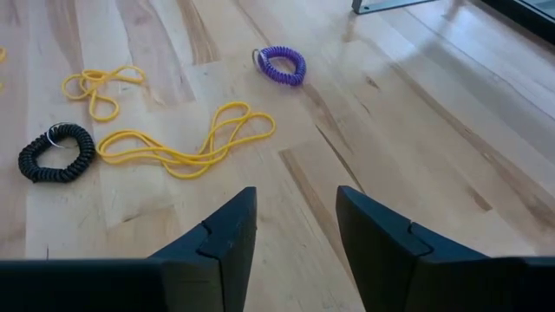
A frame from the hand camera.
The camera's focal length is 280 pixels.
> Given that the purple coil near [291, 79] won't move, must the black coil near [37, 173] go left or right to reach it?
Right.
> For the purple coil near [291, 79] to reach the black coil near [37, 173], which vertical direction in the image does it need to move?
Down.
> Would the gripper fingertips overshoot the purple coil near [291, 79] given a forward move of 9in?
Yes.
